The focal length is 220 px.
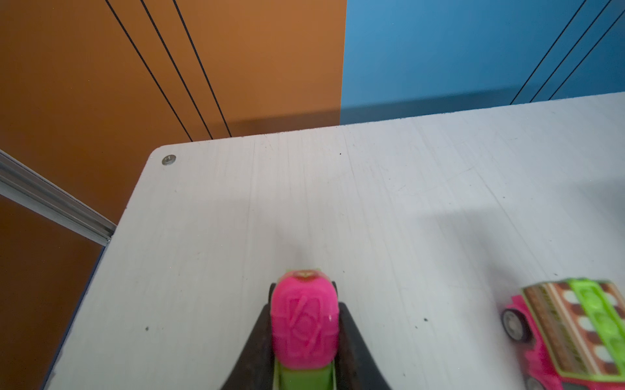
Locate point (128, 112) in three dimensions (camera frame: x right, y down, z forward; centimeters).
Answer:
(-28.3, -11.8, 35.2)

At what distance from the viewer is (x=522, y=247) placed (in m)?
0.127

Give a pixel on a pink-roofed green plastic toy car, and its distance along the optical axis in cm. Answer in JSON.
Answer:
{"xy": [304, 324], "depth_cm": 7.2}

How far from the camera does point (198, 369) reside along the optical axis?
107 millimetres

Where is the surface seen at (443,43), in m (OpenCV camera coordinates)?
(0.199, -0.199, 0.314)

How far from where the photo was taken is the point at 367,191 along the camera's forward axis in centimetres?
15.7

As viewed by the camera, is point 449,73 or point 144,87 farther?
point 449,73

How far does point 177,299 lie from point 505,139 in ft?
0.844

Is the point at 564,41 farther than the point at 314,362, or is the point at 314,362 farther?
the point at 564,41

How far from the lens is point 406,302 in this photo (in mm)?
116

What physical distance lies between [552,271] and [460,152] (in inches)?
3.43

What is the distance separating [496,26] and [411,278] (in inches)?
14.89

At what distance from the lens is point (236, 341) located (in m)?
0.112

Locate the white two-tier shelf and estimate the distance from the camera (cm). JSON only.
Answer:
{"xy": [371, 185], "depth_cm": 16.0}

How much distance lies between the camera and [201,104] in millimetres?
353

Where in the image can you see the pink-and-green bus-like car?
(575,334)

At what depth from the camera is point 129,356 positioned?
0.113 meters

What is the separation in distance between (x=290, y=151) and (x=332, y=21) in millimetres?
203

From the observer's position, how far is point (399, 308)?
0.115 metres

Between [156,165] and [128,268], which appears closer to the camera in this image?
[128,268]
